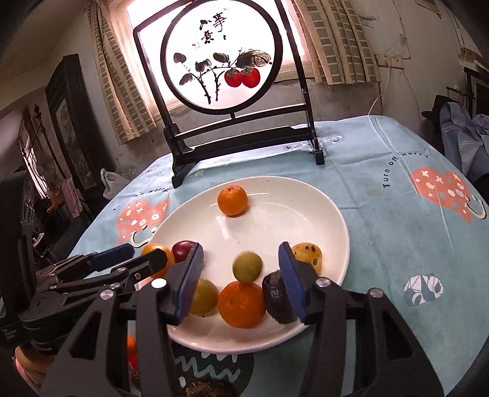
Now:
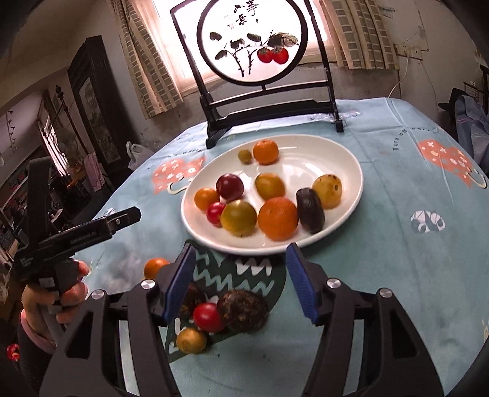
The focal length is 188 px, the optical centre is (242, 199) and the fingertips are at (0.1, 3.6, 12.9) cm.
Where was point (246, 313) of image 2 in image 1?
out of view
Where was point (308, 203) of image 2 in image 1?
[275, 293]
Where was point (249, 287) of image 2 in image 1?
[215, 373]
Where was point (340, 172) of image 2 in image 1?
[321, 227]
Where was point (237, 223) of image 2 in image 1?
[195, 309]
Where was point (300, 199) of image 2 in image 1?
[267, 289]
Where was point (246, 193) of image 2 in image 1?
[209, 255]
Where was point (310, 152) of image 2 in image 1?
[285, 199]
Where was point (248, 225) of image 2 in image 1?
[208, 308]
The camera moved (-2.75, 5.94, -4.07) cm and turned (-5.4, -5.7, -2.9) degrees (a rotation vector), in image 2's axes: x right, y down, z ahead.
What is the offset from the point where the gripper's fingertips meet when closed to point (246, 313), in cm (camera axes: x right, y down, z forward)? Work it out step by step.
Same point in image 1: out of view, so can't triangulate
Depth by eye: about 13.2 cm
Right of the camera: about 0.4 cm
Down from the camera: about 9.2 cm
Offset = (right, down, depth) - fingertips = (0.4, 9.2, 13.2) - (0.1, 3.6, 12.9) = (0.3, 5.6, 0.3) cm
Between the fingers? no
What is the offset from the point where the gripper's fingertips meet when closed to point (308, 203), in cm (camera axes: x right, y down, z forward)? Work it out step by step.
Same point in image 1: (275, 293)
Lens distortion: too large to triangulate
Depth by eye: about 17.1 cm
Right of the camera: about 6.3 cm
Down from the camera: about 0.4 cm
Offset = (right, down, depth) - fingertips = (6.3, 0.4, 17.1) - (0.1, 3.6, 12.9) = (6.2, -3.2, 4.2) cm
Between the fingers? no
